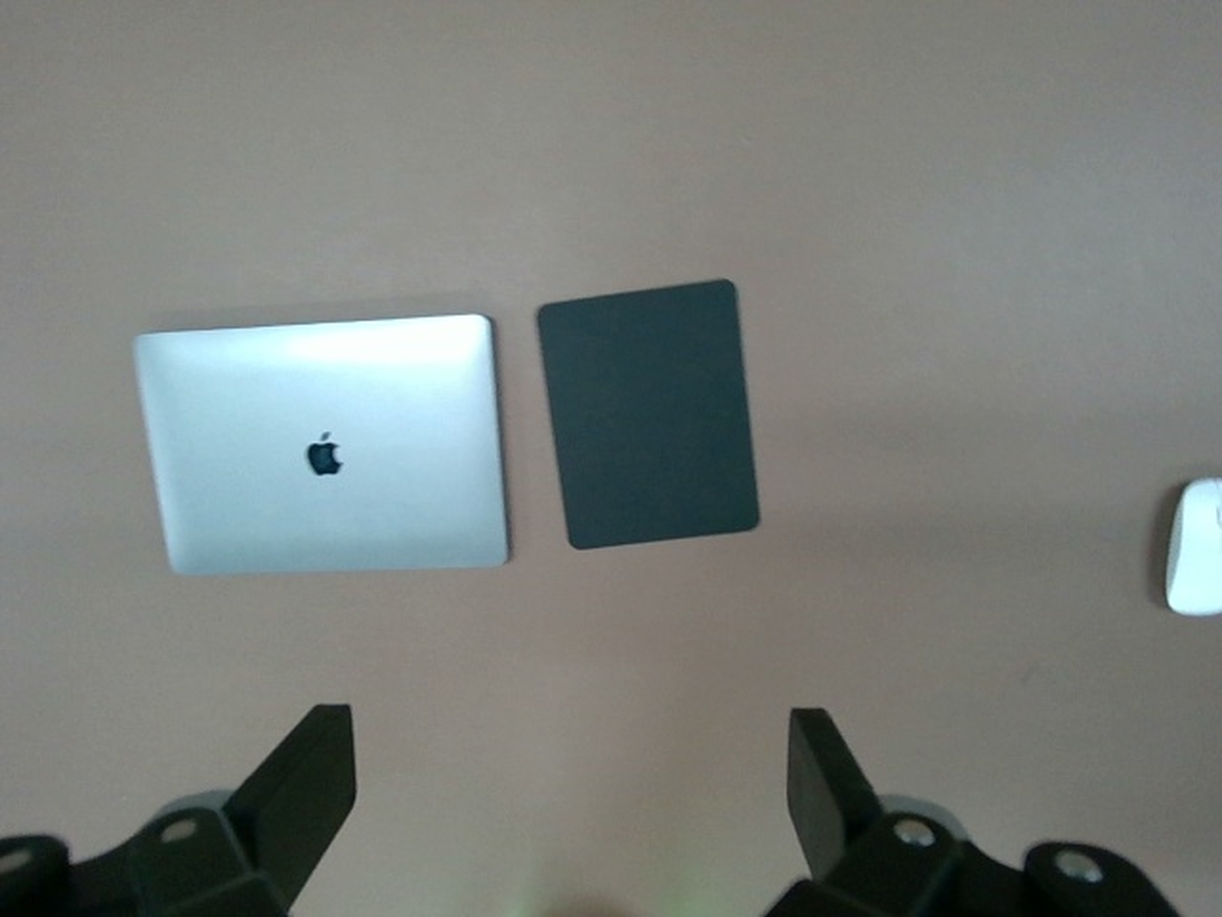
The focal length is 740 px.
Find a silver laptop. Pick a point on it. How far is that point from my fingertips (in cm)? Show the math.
Where the fingertips would meet: at (570, 746), depth ~ 16.4 cm
Silver laptop: at (316, 447), depth ~ 62.6 cm
Ahead = object depth - fingertip depth = 62.6 - 16.4 = 46.2 cm
Right of the fingertips ~ -24.5 cm
Down from the fingertips ~ -7.8 cm
Straight-line distance = sqrt(ahead**2 + right**2 + down**2) = sqrt(46.2**2 + (-24.5)**2 + (-7.8)**2) = 52.9 cm
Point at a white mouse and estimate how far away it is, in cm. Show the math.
Position in the image: (1194, 562)
Opposite edges: (1194, 482), (1194, 614)
Size in the image = 614 - 482 = 132 px
Real size ~ 11.1 cm
Distance from the camera = focal length * real size / size in the image = 740 * 11.1 / 132 = 62.2 cm
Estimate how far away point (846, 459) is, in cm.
61.3
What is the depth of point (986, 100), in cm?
56.1
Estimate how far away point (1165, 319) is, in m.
0.583
